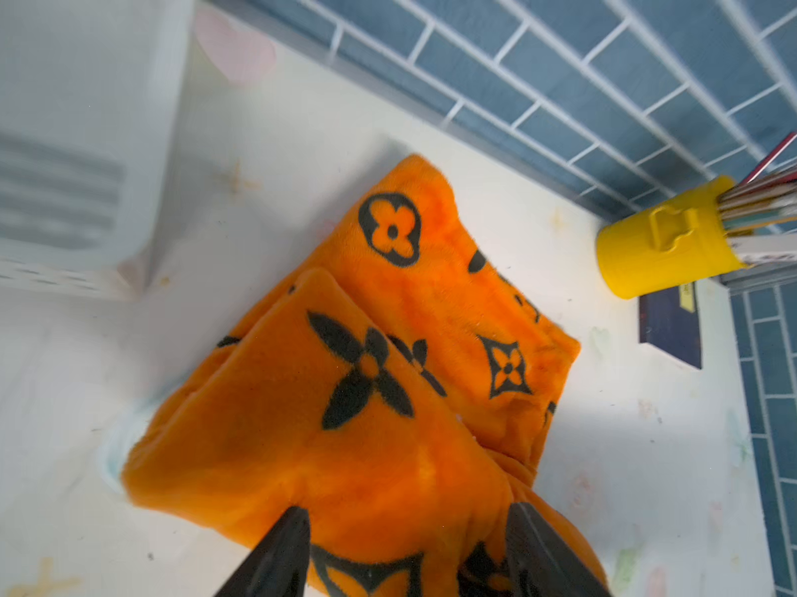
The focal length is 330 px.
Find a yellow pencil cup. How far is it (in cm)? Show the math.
Position in the image: (660, 249)
Opposite edges: (661, 203), (682, 283)
Apparent size = √((682 - 661)² + (283 - 203)²) = 83 px
True size ≈ 8.4 cm
Depth = focal length × true size / apparent size = 330 × 8.4 / 83 = 33.4 cm
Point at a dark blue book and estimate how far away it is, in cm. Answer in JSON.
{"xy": [667, 307], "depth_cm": 44.6}
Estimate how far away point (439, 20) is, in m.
0.25
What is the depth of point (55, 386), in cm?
16.1
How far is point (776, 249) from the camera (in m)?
0.30
